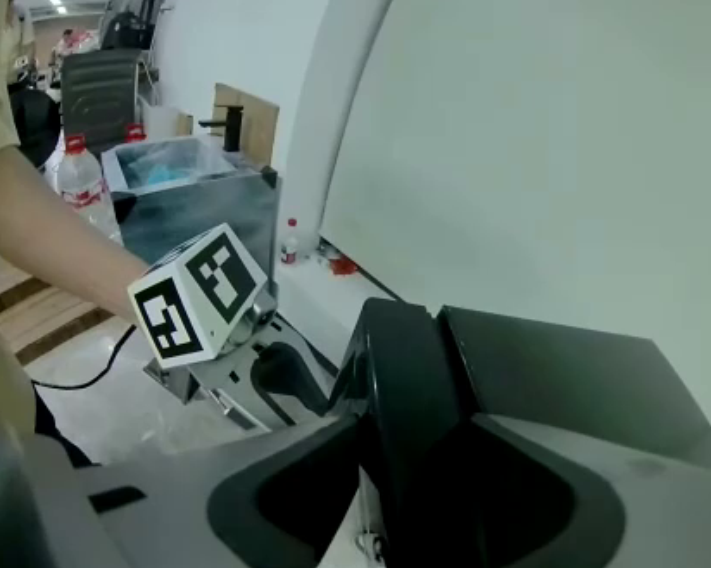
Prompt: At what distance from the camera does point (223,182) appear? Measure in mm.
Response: That's 753 mm.

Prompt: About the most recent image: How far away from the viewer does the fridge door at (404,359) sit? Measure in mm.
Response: Maybe 117 mm.

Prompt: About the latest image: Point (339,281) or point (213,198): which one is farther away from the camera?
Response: It would be point (339,281).

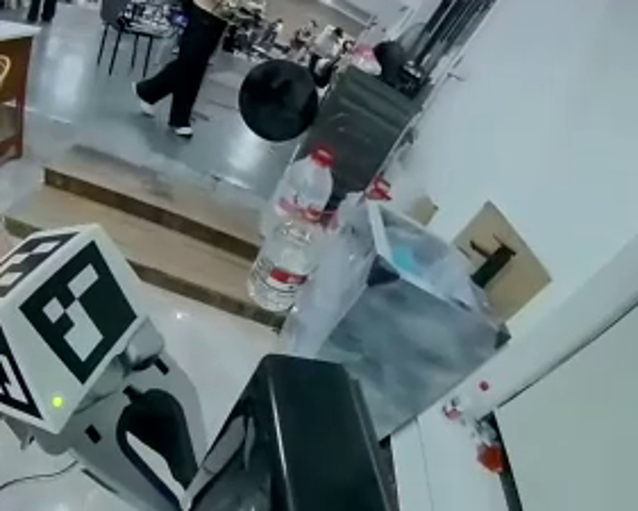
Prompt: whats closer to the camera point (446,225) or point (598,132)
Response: Point (598,132), by the look of it.

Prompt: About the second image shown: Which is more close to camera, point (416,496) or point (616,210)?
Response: Point (616,210) is nearer.

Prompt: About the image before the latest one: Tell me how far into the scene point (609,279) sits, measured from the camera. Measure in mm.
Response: 486 mm, roughly.

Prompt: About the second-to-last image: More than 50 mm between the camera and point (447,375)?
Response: Yes.

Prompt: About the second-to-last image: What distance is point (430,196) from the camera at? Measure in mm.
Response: It's about 773 mm away.

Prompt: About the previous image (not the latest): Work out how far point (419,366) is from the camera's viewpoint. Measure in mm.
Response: Maybe 115 mm.

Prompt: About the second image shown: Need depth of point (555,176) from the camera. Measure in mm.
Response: Estimated at 1147 mm.

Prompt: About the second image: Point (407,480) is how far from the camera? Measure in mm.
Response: It's about 1083 mm away.

